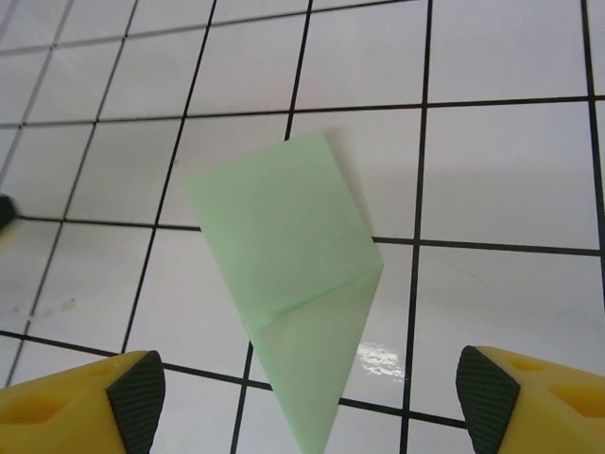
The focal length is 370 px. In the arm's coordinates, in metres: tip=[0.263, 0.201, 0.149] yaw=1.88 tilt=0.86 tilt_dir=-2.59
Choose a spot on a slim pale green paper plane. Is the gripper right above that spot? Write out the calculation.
Slim pale green paper plane: at (297, 254)
Going straight down, the gripper lands at: (375, 369)
Gap right in the image ≈ -0.046 m
Gap up in the image ≈ 0.075 m
Image right, in the arm's axes = (cos(yaw), sin(yaw)) = (cos(1.88), sin(1.88)) = (-0.304, 0.953)
Image up, in the arm's axes = (-sin(yaw), cos(yaw)) = (-0.953, -0.304)
Move = gap right * image right + gap up * image up = -0.046 * (-0.304, 0.953) + 0.075 * (-0.953, -0.304) = (-0.057, -0.067) m
New position = tip + move = (0.263, 0.201) + (-0.057, -0.067) = (0.206, 0.134) m
Distance to move = sqrt((-0.057)^2 + (-0.067)^2) = 0.088 m
Lined up (within 0.02 m)? 0.088 >= 0.02, so no
